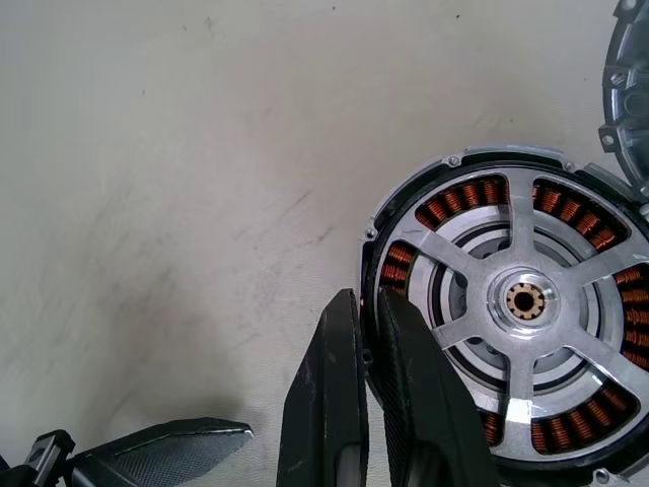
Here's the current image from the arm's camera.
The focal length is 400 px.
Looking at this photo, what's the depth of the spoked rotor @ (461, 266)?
Looks like 96 mm.

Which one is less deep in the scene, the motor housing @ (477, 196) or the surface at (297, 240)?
I'd say the motor housing @ (477, 196).

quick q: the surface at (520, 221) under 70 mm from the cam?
No

